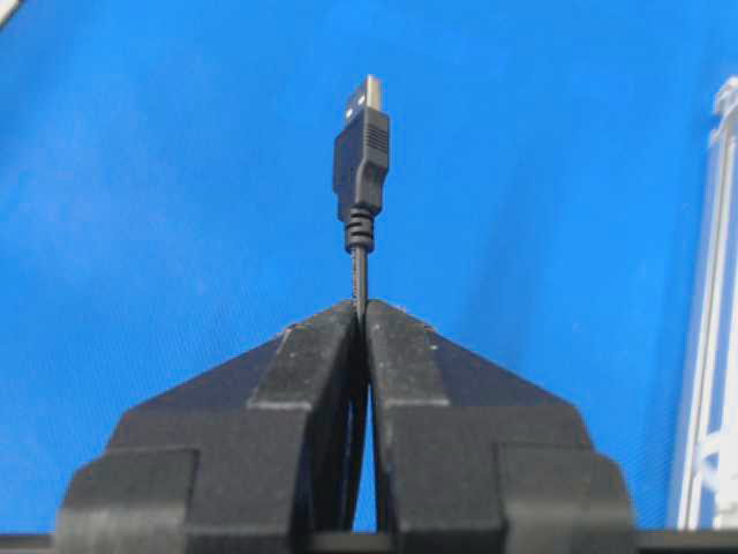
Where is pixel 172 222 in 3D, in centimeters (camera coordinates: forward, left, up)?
(25.0, 6.4, 2.2)

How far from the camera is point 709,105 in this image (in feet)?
0.98

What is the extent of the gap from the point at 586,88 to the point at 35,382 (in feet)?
0.74

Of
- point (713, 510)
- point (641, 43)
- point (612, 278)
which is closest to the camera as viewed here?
point (713, 510)

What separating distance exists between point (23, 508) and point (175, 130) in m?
0.13

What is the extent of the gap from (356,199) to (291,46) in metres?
0.16

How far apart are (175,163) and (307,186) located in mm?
46

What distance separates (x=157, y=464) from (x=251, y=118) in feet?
0.68

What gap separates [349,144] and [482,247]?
11.1 centimetres

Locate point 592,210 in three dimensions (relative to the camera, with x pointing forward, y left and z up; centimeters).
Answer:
(26.9, -8.2, 2.8)

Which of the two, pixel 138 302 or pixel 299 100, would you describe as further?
pixel 299 100

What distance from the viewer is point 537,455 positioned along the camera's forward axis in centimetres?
8.3

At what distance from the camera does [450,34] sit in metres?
0.30

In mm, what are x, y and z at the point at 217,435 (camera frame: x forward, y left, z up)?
(89, 18, -18)

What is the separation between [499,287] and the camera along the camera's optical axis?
0.25m

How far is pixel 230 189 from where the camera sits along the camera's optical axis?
0.26m

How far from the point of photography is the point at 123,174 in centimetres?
25.6

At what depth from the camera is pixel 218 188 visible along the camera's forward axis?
257mm

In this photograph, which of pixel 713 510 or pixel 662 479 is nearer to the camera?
pixel 713 510

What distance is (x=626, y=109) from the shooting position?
293 millimetres

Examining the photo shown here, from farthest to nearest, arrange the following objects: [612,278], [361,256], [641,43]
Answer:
[641,43] → [612,278] → [361,256]

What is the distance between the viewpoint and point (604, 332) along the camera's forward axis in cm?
24.8

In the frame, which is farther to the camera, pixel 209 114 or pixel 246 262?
pixel 209 114
